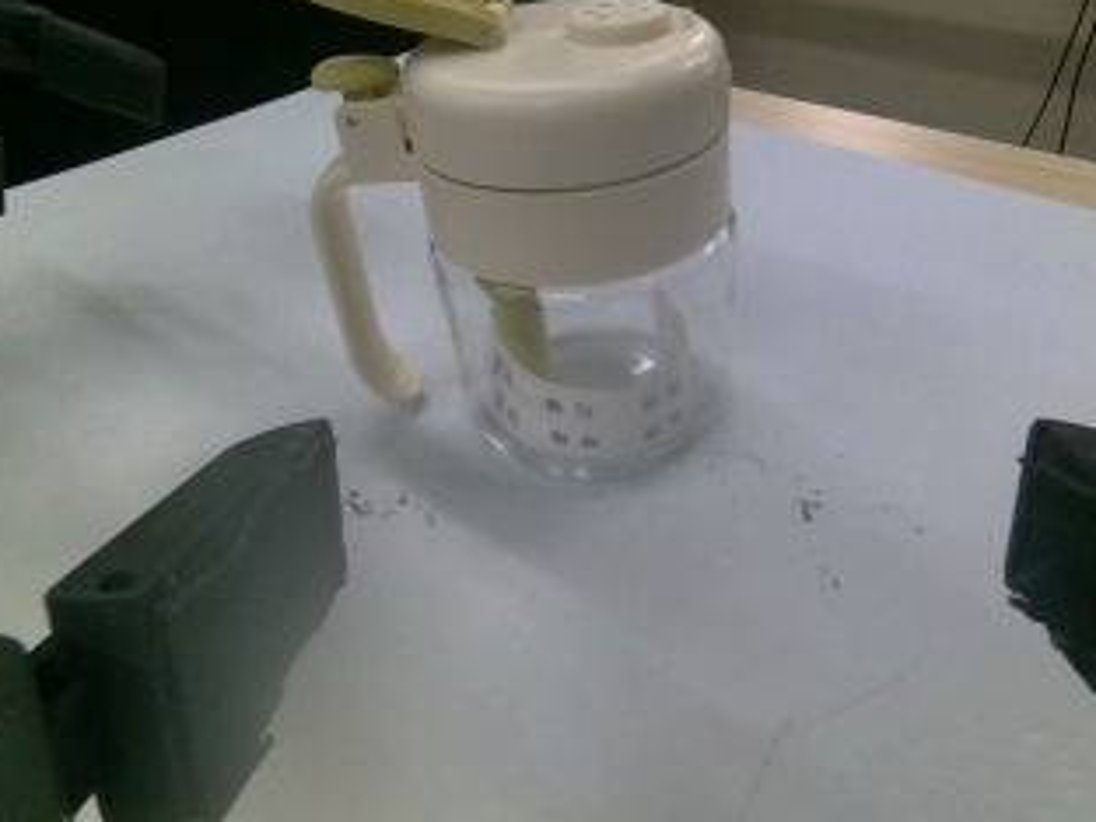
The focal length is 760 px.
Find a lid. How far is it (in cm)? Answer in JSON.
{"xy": [572, 110], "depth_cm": 15.6}
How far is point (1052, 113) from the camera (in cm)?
128.6
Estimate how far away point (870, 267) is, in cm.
30.5
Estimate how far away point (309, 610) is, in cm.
8.0
